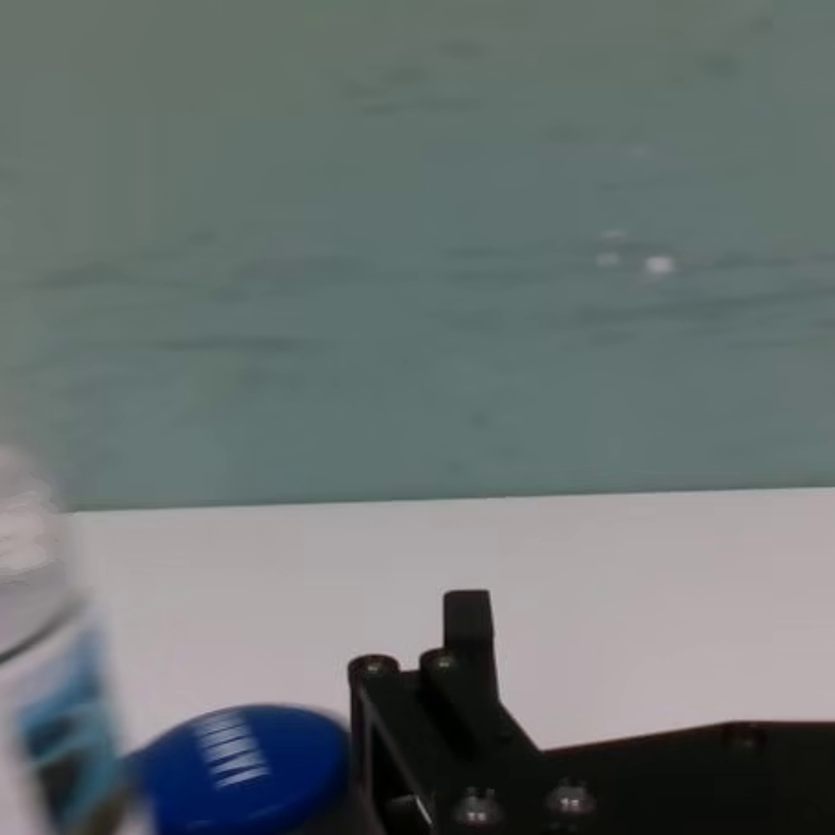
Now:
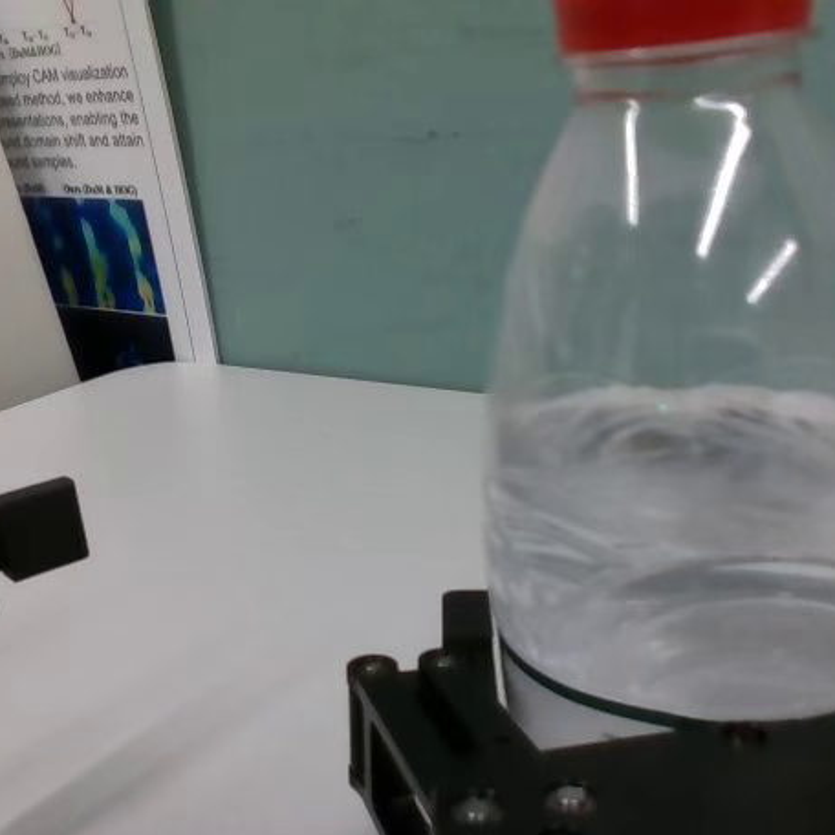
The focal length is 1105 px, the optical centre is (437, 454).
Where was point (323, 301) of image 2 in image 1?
out of view
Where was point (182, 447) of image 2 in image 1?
out of view
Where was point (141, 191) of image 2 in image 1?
out of view
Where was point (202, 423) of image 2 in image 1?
out of view
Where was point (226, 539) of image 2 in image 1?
out of view
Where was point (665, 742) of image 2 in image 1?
on the gripper
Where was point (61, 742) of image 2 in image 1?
out of view
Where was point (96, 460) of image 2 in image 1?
out of view
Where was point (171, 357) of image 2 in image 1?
out of view
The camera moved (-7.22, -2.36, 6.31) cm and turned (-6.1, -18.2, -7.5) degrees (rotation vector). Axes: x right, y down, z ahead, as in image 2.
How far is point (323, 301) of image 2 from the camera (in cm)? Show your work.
Same point in image 1: out of view, so can't triangulate
Depth ≈ 75.7 cm
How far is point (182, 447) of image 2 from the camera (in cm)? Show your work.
Same point in image 1: out of view, so can't triangulate
Depth ≈ 66.8 cm
